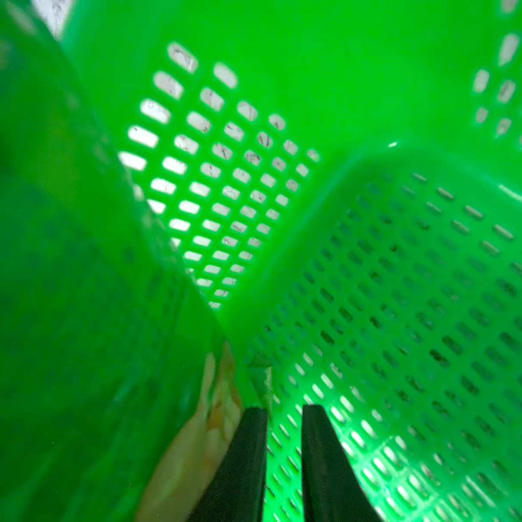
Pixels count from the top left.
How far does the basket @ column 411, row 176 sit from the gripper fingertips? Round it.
10 centimetres
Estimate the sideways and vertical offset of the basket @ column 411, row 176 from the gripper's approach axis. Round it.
right by 5 centimetres and up by 6 centimetres
